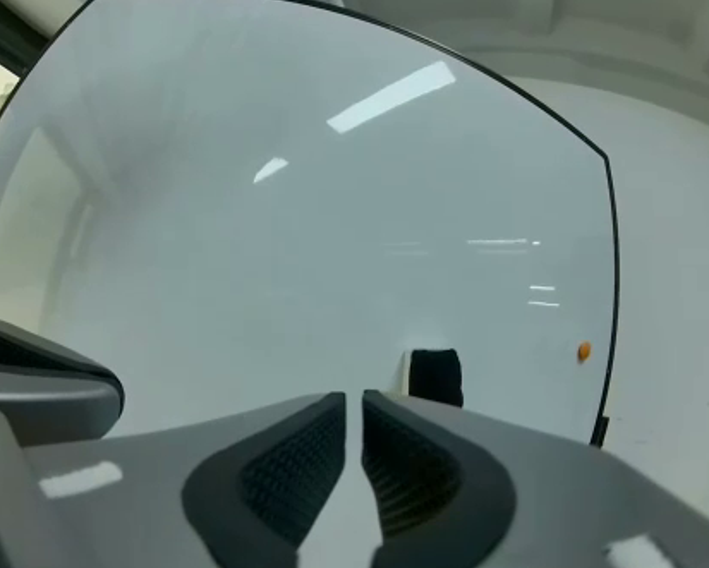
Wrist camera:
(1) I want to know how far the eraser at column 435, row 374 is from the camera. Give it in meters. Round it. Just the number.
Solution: 0.25
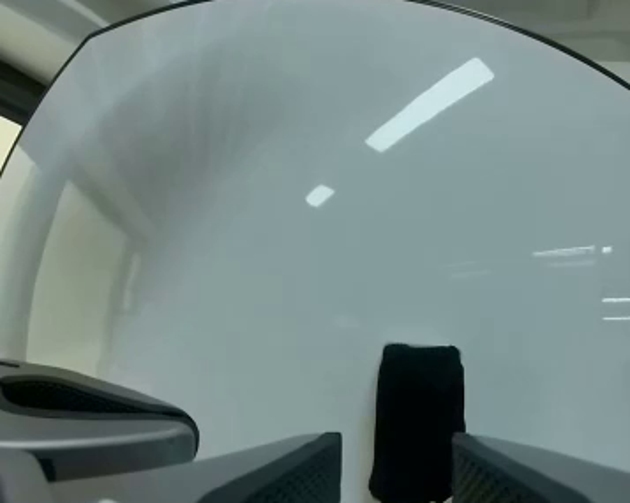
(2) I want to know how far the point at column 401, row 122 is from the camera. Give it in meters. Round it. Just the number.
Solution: 0.25
